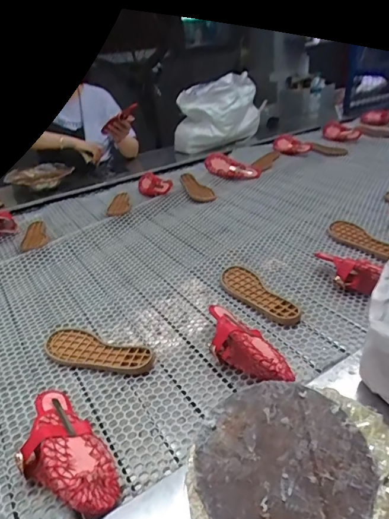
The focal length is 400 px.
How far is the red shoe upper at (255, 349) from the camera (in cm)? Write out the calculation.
Endpoints: (209, 307), (294, 380)
Actual size ~ 19.1 cm
Size in pixels = sqrt((294 - 209)**2 + (380 - 307)**2) = 112 px
Depth = focal length * actual size / size in pixels = 400 * 19.1 / 112 = 68.2 cm
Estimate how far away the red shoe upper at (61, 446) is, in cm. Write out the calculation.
Endpoints: (35, 400), (119, 501)
Actual size ~ 17.3 cm
Size in pixels = sqrt((119 - 35)**2 + (501 - 400)**2) = 131 px
Depth = focal length * actual size / size in pixels = 400 * 17.3 / 131 = 52.8 cm
